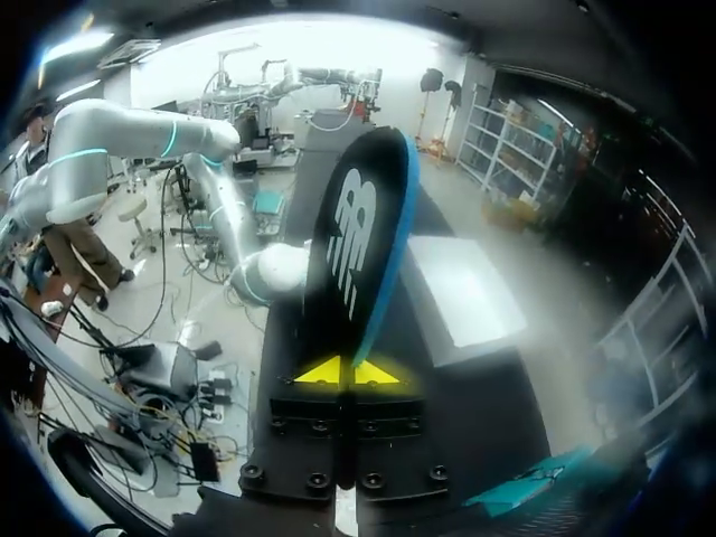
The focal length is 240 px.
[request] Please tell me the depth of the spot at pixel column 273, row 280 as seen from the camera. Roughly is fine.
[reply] approximately 42 centimeters
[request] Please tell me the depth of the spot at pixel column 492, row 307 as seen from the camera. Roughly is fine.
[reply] approximately 54 centimeters
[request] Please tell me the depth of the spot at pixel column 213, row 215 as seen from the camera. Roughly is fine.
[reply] approximately 48 centimeters
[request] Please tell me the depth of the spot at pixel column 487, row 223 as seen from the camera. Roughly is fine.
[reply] approximately 276 centimeters
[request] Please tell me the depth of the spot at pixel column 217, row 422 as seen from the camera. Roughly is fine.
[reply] approximately 80 centimeters
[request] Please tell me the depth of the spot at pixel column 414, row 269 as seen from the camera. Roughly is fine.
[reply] approximately 62 centimeters
